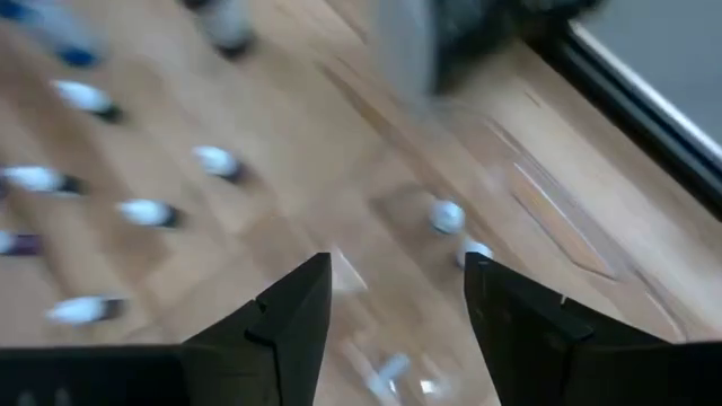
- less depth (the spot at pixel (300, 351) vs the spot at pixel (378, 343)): the spot at pixel (300, 351)
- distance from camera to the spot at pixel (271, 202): 283 mm
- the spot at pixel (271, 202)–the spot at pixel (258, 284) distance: 62 mm
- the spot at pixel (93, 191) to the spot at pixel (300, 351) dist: 306 mm
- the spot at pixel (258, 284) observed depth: 271 mm
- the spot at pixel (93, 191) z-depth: 293 mm
